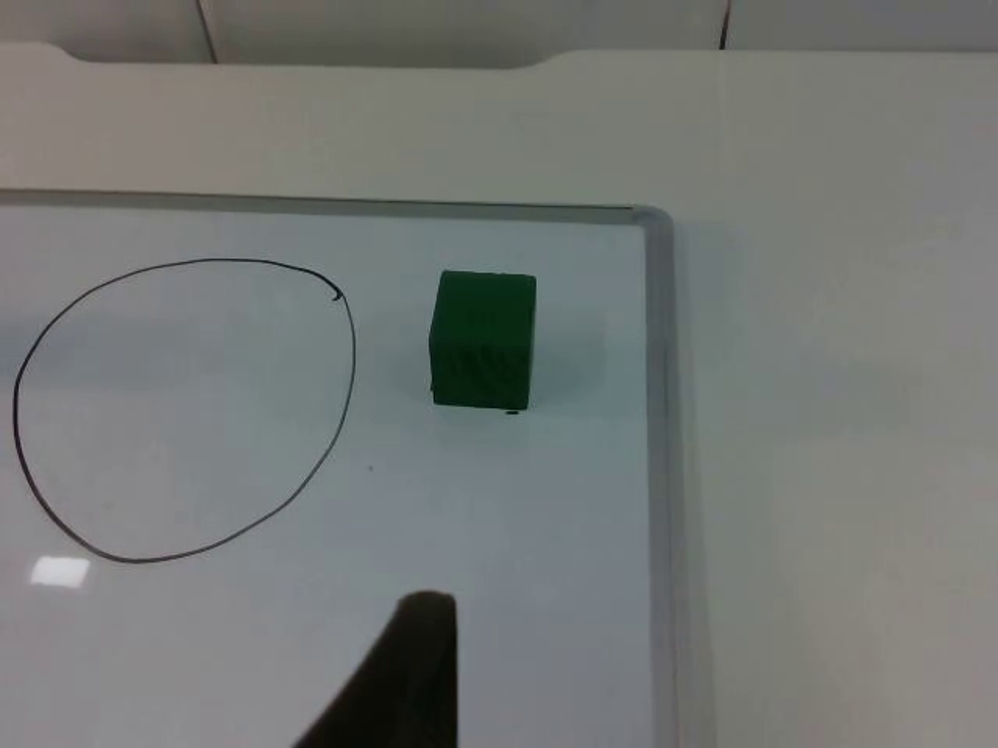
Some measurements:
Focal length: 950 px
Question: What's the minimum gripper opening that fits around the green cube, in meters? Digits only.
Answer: 0.049

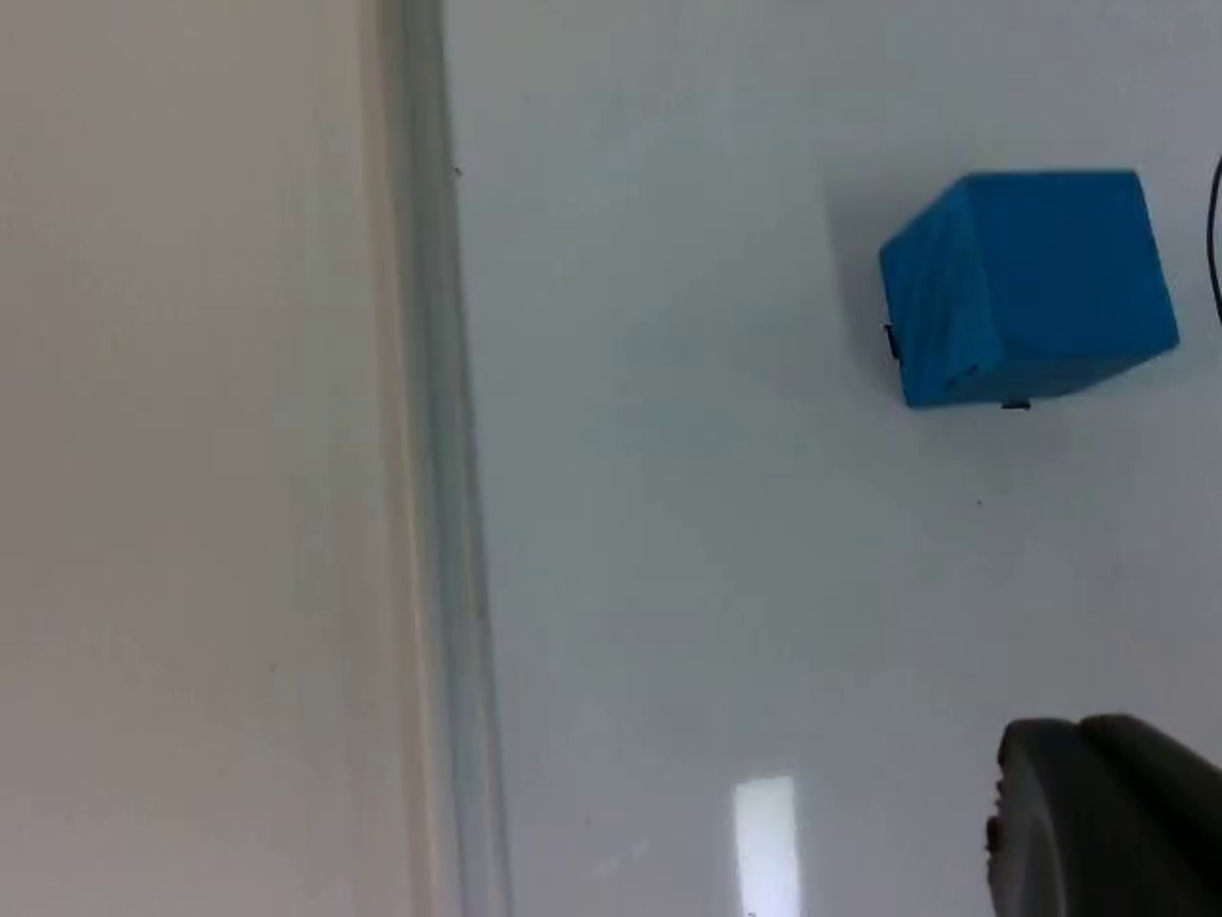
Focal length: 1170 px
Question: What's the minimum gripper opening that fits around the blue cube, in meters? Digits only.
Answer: 0.071

